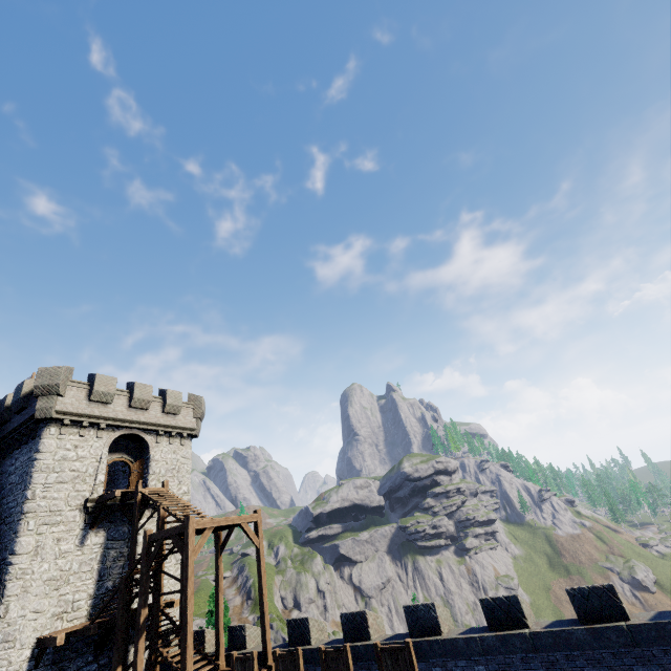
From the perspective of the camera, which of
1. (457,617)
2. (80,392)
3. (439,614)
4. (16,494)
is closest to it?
(439,614)

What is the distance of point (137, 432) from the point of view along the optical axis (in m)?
23.8

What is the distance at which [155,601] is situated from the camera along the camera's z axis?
16281 mm

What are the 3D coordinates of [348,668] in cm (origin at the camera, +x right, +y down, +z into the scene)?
(39, 983, 991)

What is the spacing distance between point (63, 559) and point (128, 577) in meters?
5.27

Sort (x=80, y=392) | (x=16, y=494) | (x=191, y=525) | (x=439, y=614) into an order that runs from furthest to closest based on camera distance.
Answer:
(x=80, y=392) → (x=16, y=494) → (x=191, y=525) → (x=439, y=614)

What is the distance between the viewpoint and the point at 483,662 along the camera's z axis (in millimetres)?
11016

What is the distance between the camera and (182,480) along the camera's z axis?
25.1 meters

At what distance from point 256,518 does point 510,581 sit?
87227 millimetres

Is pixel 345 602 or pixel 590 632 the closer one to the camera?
pixel 590 632

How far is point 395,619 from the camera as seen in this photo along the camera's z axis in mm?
72750

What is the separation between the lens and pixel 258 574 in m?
15.7

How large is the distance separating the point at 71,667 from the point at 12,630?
3.48m

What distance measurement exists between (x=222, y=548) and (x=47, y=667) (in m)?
8.84

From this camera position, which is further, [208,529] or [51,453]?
[51,453]

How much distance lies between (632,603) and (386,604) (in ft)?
170

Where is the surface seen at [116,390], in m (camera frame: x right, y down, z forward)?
(-15.32, 3.86, 23.52)

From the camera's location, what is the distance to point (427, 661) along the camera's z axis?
466 inches

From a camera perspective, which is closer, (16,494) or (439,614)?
(439,614)

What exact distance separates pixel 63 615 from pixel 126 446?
9.55m

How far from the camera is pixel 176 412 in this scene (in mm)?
26219

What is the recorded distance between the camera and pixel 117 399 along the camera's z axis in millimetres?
23219

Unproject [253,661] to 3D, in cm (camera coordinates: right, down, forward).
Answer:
(-284, 1125, 1159)
